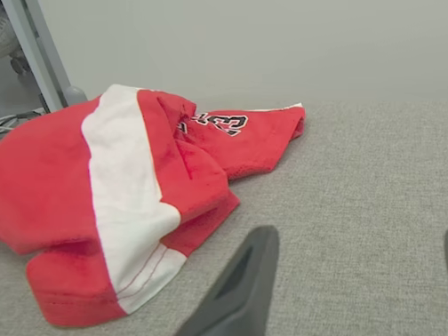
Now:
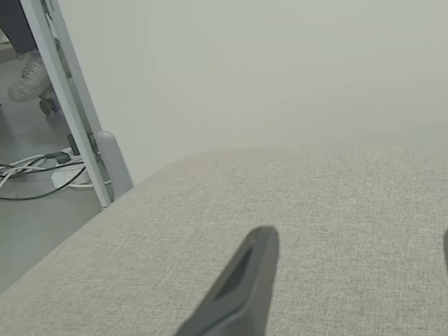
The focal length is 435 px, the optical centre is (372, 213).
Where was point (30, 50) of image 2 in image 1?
out of view
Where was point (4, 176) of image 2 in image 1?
out of view
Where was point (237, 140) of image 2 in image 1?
[213, 94]
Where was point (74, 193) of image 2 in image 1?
hidden
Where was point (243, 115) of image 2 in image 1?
[217, 67]
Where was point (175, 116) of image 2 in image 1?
[147, 69]
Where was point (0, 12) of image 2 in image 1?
out of view
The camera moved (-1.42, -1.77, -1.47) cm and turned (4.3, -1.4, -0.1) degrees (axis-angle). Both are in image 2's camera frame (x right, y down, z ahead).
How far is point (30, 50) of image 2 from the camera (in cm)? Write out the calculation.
Match in image 1: out of view, so can't triangulate
Estimated depth ≈ 150.5 cm
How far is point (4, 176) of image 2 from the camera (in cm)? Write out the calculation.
Match in image 1: out of view, so can't triangulate
Estimated depth ≈ 124.3 cm
